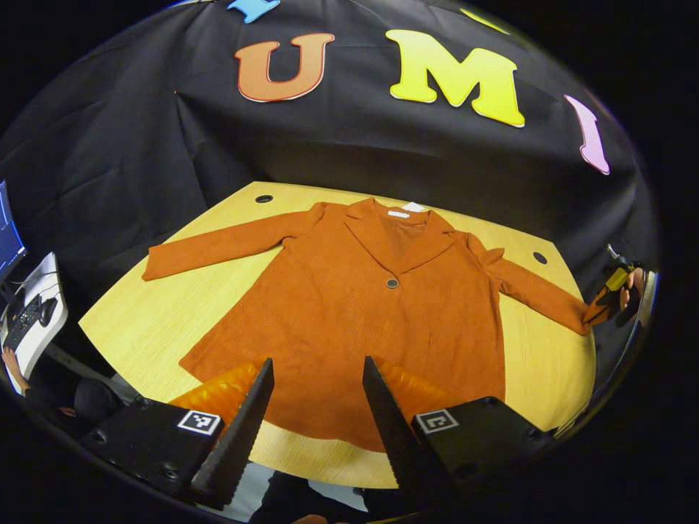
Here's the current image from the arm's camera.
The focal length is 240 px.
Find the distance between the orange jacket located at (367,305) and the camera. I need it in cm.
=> 35.2 cm from the camera.
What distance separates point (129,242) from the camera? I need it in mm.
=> 592 mm from the camera.
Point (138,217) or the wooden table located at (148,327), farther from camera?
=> Point (138,217).
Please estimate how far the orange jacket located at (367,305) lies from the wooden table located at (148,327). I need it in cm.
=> Close to 37.6 cm.
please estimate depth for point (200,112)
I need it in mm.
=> It's 500 mm away.
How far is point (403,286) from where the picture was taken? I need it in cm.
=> Depth: 38.6 cm.
